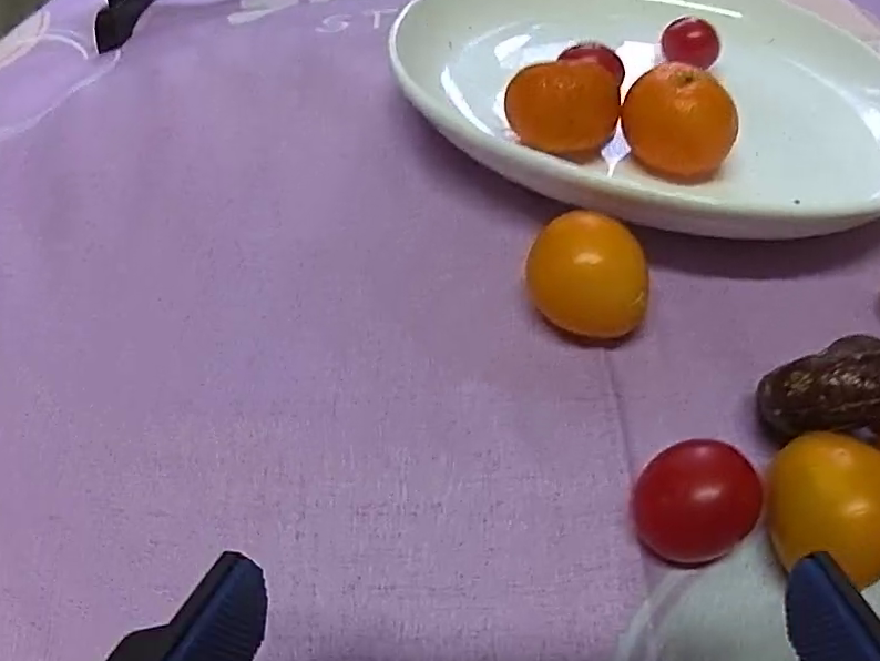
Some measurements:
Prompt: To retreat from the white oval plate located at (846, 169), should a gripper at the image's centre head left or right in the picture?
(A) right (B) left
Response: (B) left

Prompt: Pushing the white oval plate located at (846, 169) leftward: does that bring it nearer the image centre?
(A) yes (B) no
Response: (A) yes

